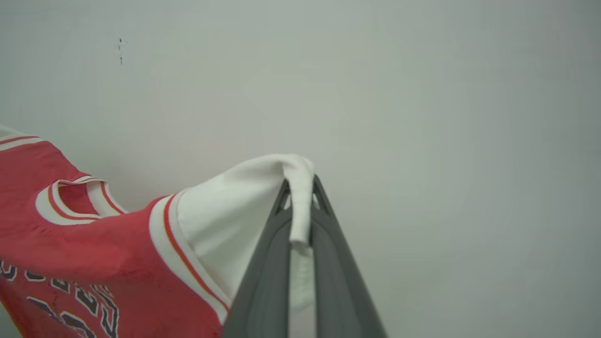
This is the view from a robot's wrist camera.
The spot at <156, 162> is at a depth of 0.35 m.
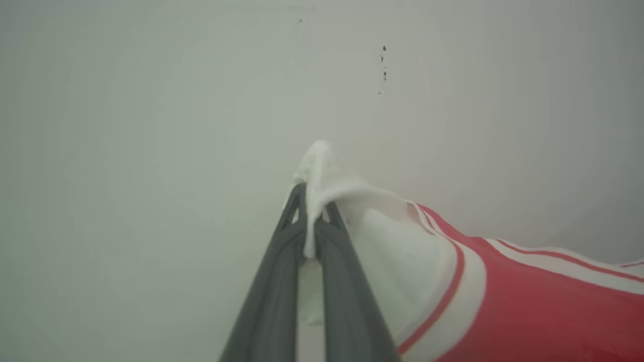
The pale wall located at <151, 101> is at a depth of 0.34 m.
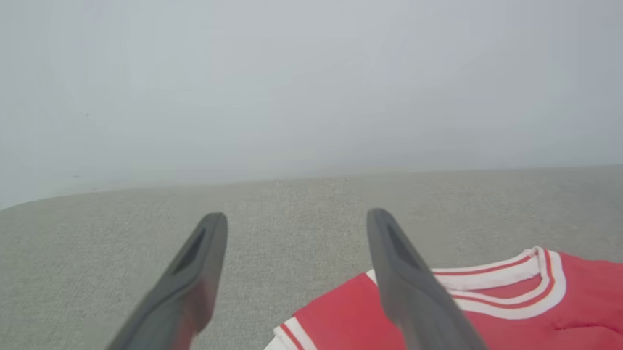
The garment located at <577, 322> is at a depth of 0.22 m.
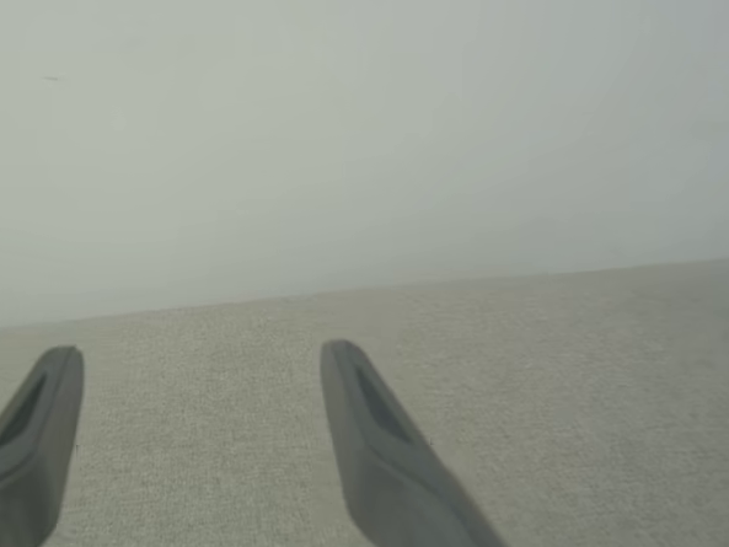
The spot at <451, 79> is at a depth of 0.62 m.
